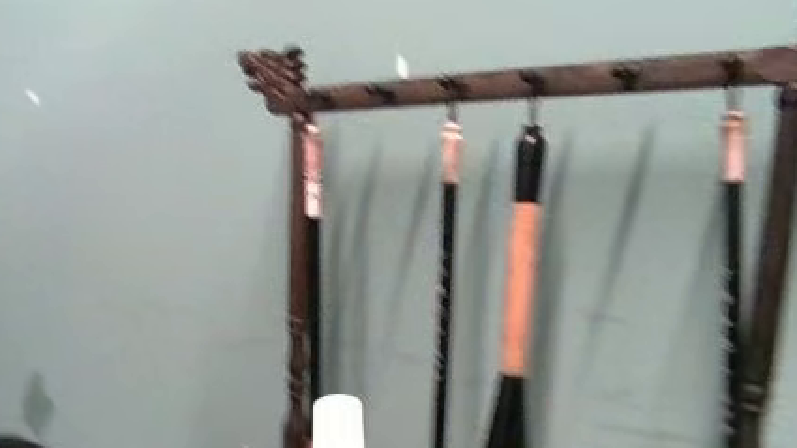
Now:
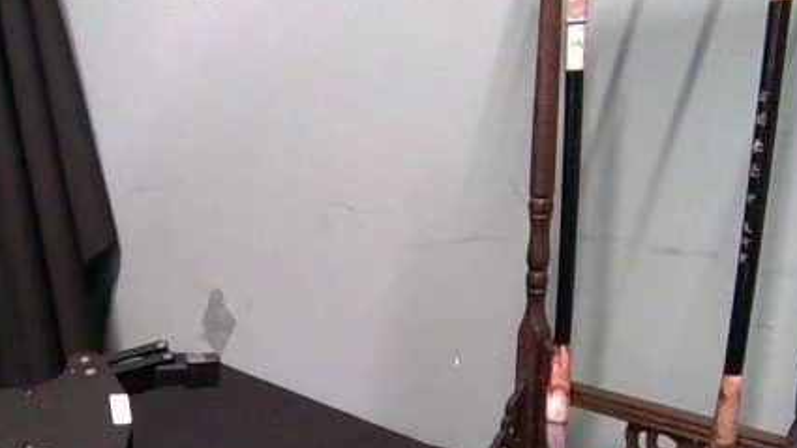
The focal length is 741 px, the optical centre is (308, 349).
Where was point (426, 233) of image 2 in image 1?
[220, 332]
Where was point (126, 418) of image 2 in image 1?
out of view
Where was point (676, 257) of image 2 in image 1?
[412, 366]
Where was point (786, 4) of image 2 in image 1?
[452, 186]
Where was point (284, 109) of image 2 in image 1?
[98, 210]
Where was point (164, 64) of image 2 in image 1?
out of view
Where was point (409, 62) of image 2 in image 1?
[205, 182]
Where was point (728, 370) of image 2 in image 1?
out of view
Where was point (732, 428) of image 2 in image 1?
out of view
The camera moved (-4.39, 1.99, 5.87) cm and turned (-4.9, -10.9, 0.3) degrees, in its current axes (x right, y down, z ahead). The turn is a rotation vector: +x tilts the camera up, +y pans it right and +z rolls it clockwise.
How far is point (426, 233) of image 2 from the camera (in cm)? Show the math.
In image 1: (220, 332)
Lens distortion: small
Corrected for the turn = (220, 332) rotated by (4.9, 10.9, -0.3) degrees = (361, 268)
Shift in x = 361 − 426 = -65 px
Pixels from centre = 361 − 308 = 53 px
Depth = (focal length × move right − pixels from centre × move ahead) / shift = (741 × (-4.39) − 53 × 5.87) / (-65) = (-3252.99 − 311.11) / (-65) = -3564.1 / (-65) = 54.8 cm
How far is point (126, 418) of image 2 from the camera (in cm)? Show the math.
In image 1: out of view, so can't triangulate
Estimated depth ≈ 33.0 cm
